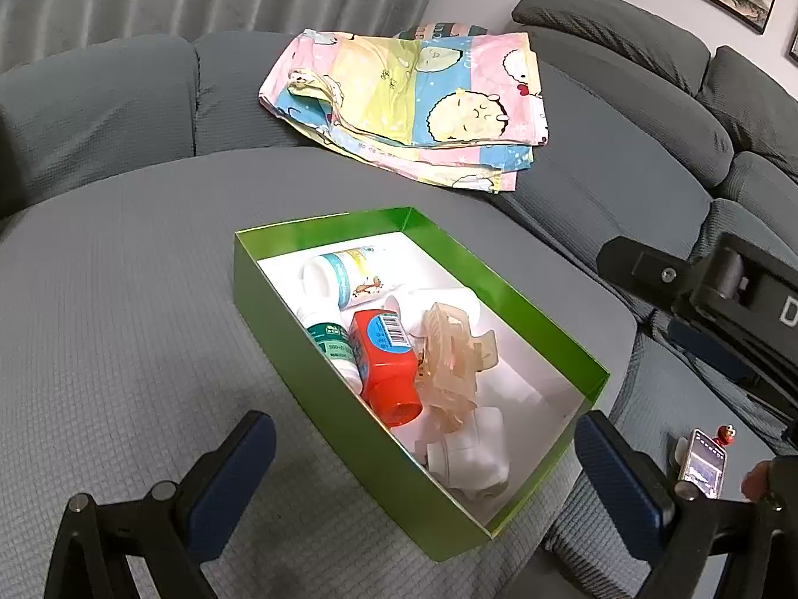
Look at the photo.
From the image, the width of the red bottle @ x=387, y=362 is estimated at 3.9 cm.
Comparing the red bottle @ x=387, y=362 with the cartoon-print cloth, the nearer to the camera is the red bottle.
The box appears at a camera distance of 32.2 cm.
